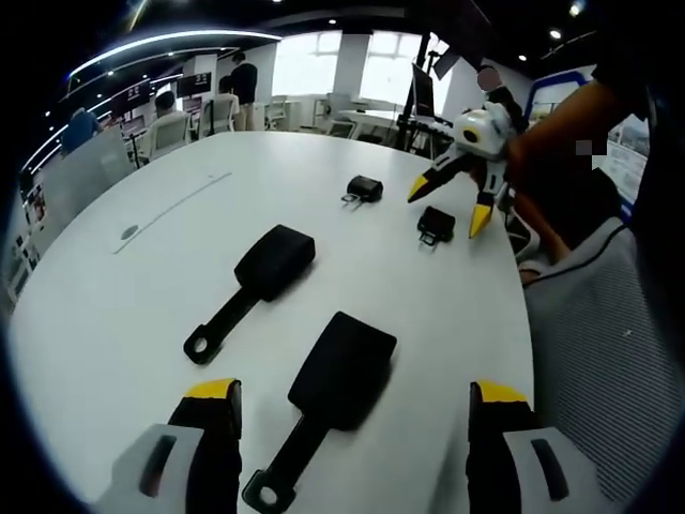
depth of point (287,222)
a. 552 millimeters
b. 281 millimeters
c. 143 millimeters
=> b.
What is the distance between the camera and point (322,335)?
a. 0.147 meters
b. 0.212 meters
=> a.
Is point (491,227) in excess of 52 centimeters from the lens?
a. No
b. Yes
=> a.
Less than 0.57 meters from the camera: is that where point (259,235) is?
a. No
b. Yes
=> b.
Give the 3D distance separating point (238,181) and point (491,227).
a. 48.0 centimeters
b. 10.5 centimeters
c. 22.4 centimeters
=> a.
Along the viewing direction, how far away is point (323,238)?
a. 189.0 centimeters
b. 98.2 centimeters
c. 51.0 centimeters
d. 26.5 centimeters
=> d.
